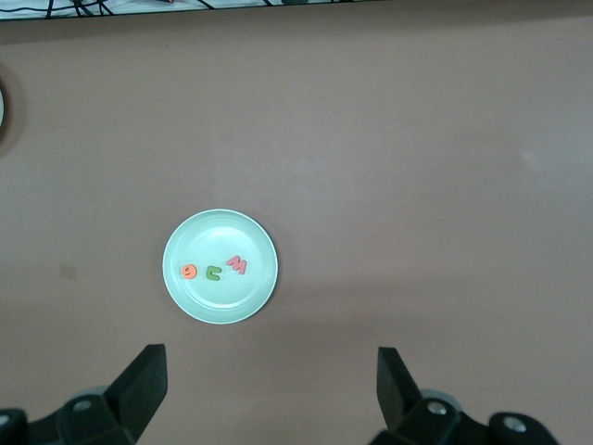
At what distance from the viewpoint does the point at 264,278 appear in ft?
2.055

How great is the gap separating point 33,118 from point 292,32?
1.622 feet

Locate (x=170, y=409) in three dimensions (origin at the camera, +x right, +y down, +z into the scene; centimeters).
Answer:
(-23.3, 33.8, 64.8)

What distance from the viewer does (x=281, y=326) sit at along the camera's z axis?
640 millimetres

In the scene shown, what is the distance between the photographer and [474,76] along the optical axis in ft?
2.050

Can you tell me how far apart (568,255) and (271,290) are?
0.524 metres

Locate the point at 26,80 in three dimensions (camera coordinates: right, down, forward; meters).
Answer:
(-0.496, -0.262, 0.647)

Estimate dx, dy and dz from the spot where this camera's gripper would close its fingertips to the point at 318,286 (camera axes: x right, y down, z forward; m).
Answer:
(0.045, 0.050, 0.474)

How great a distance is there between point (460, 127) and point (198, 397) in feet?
2.207

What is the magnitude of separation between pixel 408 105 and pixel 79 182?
607mm

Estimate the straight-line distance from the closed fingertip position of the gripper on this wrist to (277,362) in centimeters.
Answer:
51.4

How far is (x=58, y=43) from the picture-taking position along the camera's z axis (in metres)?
0.645

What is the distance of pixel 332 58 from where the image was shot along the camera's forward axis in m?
0.631

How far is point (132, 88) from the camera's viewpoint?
0.642 m

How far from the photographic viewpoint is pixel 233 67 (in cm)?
63.7

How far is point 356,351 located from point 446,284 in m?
0.199

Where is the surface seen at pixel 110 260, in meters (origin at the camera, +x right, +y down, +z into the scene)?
(-0.342, 0.067, 0.647)

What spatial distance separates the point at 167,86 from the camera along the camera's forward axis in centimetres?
64.0

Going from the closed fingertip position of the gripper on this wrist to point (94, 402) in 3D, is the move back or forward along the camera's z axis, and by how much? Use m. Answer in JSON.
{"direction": "back", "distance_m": 0.056}

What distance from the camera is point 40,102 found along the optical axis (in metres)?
0.647

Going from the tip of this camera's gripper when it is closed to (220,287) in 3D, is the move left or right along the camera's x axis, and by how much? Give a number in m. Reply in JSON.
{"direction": "left", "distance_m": 0.129}

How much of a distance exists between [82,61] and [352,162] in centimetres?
52.3
